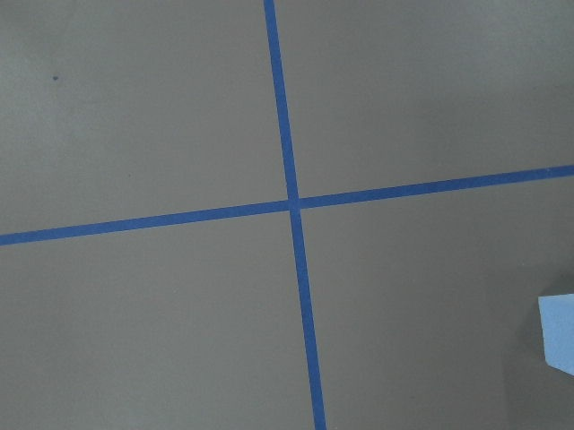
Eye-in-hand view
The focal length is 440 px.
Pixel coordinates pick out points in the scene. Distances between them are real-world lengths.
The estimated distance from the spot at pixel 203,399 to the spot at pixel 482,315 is 25.9 cm.
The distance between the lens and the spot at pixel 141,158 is 40.2 cm.
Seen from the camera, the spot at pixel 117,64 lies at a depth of 40.9 cm.
